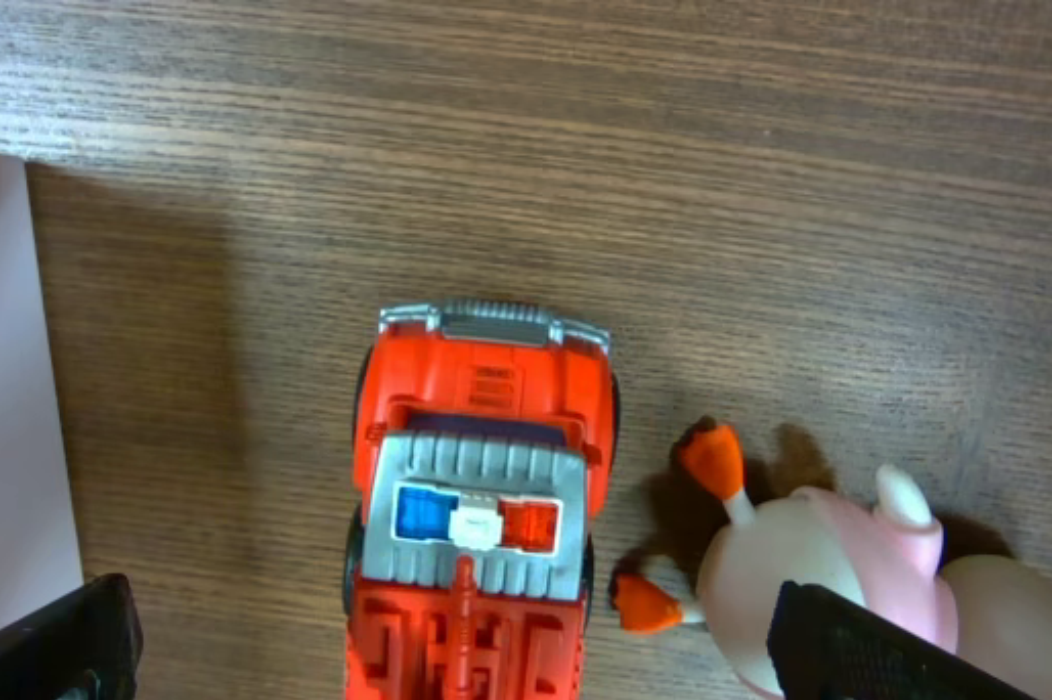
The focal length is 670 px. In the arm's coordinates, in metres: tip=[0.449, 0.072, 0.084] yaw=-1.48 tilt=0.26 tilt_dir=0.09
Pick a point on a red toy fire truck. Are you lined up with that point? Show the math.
Red toy fire truck: at (488, 387)
Where the gripper would land: (470, 541)
Offset right in the image ≈ 0.003 m
Offset up in the image ≈ 0.023 m
Image right, in the arm's axes = (cos(yaw), sin(yaw)) = (cos(-1.48), sin(-1.48)) = (0.091, -0.996)
Image up, in the arm's axes = (-sin(yaw), cos(yaw)) = (0.996, 0.091)
Move = offset right × image right + offset up × image up = 0.003 × (0.091, -0.996) + 0.023 × (0.996, 0.091) = (0.023, -0.001) m
Target = tip + move = (0.449, 0.072) + (0.023, -0.001) = (0.472, 0.071) m
Distance to move = √(0.023² + (-0.001)²) = 0.023 m
Lined up (within 0.02 m)? 0.023 ≥ 0.02, so no
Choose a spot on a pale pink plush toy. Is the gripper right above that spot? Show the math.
Pale pink plush toy: at (1042, 633)
Where the gripper would land: (470, 541)
Offset right in the image ≈ 0.131 m
Offset up in the image ≈ -0.035 m
Image right, in the arm's axes = (cos(yaw), sin(yaw)) = (cos(-1.48), sin(-1.48)) = (0.091, -0.996)
Image up, in the arm's axes = (-sin(yaw), cos(yaw)) = (0.996, 0.091)
Move = offset right × image right + offset up × image up = 0.131 × (0.091, -0.996) + (-0.035) × (0.996, 0.091) = (-0.023, -0.134) m
Target = tip + move = (0.449, 0.072) + (-0.023, -0.134) = (0.426, -0.062) m
Distance to move = √((-0.023)² + (-0.134)²) = 0.136 m
Lined up (within 0.02 m)? 0.136 ≥ 0.02, so no
